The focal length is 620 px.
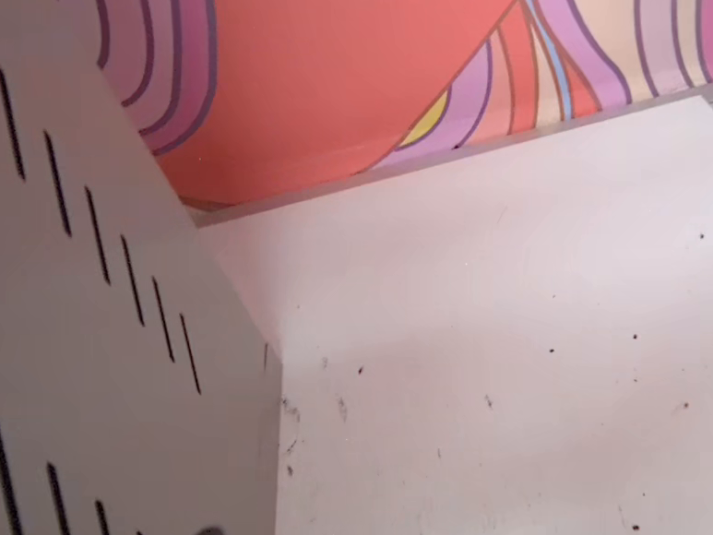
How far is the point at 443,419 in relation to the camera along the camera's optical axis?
0.307m

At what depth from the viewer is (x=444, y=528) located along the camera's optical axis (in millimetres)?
274

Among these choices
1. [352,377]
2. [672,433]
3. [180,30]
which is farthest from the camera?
[180,30]

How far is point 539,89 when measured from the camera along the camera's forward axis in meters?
0.437

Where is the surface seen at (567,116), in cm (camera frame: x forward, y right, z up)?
(45.3, 16.3, 11.0)

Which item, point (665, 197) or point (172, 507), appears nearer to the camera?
point (172, 507)

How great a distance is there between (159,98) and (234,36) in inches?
2.55

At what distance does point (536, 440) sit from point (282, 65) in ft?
0.908

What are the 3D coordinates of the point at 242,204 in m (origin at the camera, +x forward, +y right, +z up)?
(0.489, -0.077, 0.046)

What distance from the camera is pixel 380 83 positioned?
43.2 cm

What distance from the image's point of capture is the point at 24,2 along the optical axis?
0.207 meters

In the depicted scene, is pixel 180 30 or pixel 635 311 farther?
pixel 180 30

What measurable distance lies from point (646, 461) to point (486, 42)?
27.9 centimetres

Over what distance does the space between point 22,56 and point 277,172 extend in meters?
0.278

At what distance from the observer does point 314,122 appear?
45.0cm

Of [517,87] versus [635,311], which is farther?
[517,87]

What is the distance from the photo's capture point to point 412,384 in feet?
1.067

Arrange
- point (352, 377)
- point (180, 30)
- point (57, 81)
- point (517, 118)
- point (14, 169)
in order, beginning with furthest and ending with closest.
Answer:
point (517, 118) → point (180, 30) → point (352, 377) → point (57, 81) → point (14, 169)

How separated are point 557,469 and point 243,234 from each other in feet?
0.850

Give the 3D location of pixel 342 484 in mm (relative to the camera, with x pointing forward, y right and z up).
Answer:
(304, -2, -92)

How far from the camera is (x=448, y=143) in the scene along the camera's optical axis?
46.4 centimetres

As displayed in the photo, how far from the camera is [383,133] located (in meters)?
0.457

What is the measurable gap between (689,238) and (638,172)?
63 mm
